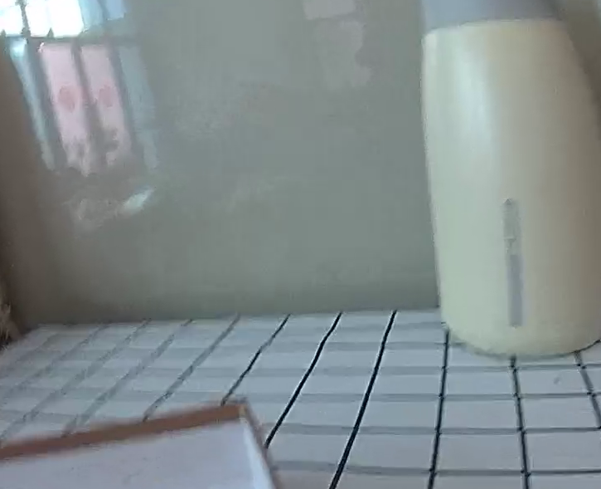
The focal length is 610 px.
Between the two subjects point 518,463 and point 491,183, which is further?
point 491,183

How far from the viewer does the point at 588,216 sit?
1.228 ft

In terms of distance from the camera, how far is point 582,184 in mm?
370

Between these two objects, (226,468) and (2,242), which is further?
(2,242)

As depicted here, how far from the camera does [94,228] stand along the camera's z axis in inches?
24.14

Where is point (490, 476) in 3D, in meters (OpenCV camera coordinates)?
(0.094, 0.104, 0.271)

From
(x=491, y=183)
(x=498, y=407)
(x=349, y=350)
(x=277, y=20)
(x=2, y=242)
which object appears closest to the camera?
(x=498, y=407)

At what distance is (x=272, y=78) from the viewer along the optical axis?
0.54 m

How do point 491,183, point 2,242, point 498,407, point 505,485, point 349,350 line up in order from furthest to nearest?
point 2,242, point 349,350, point 491,183, point 498,407, point 505,485

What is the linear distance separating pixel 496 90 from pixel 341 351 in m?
0.21

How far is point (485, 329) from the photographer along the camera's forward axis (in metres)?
0.40

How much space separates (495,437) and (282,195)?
312mm

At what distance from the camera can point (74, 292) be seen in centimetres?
63.6

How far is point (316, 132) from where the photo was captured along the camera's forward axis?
0.54 meters

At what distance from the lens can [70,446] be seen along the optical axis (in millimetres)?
264

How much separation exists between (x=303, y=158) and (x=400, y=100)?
101 mm

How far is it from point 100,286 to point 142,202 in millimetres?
107

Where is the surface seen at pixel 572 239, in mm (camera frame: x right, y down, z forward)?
(175, -10, 371)

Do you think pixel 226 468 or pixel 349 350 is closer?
pixel 226 468

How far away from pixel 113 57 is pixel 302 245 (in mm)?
256

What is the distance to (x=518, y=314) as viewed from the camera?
38.0cm

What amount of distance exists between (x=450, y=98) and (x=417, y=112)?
4.97 inches

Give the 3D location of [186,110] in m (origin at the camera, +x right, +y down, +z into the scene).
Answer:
(-0.101, -0.126, 0.563)
